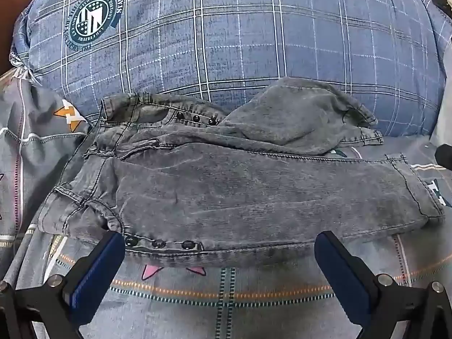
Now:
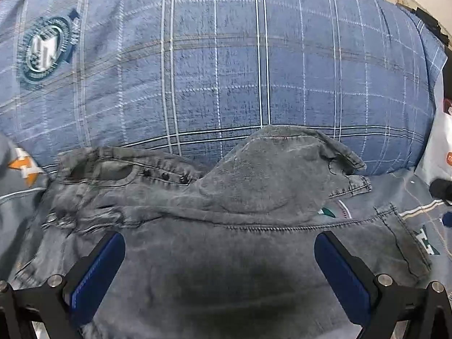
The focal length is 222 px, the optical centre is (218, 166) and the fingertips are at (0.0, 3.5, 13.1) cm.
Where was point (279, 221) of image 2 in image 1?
[294, 150]
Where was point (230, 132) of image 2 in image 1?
[253, 82]
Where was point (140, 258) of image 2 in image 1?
[170, 172]
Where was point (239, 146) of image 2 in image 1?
[260, 93]
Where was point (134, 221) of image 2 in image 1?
[167, 144]
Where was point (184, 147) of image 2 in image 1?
[213, 94]
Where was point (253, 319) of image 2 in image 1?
[269, 223]
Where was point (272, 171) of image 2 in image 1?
[289, 112]
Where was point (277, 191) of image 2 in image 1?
[293, 127]
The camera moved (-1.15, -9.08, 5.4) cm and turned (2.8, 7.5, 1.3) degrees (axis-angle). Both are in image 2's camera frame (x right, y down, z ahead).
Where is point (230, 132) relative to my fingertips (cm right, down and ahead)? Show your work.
In image 1: (253, 82)
Lens distortion: too large to triangulate
Estimated depth ≈ 38.3 cm
Right of the camera = (x − centre x) × depth / focal length = (230 − 218) × 38.3 / 222 = 2.1 cm
Down from the camera = (y − centre y) × depth / focal length = (132 − 166) × 38.3 / 222 = -5.9 cm
From the fingertips = (right, down, depth) − fingertips = (2.1, -5.9, 38.3) − (0.0, 3.5, 13.1) = (2.1, -9.4, 25.2) cm
Would the fingertips close on that exact spot? no
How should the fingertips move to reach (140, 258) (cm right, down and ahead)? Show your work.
In image 1: (170, 172)
Lens distortion: too large to triangulate
Estimated depth ≈ 25.2 cm
Right of the camera ≈ -9.9 cm
Down from the camera ≈ 11.7 cm
From the fingertips = (right, down, depth) − fingertips = (-9.9, 11.7, 25.2) − (0.0, 3.5, 13.1) = (-9.9, 8.2, 12.1) cm
Would the fingertips close on that exact spot? no
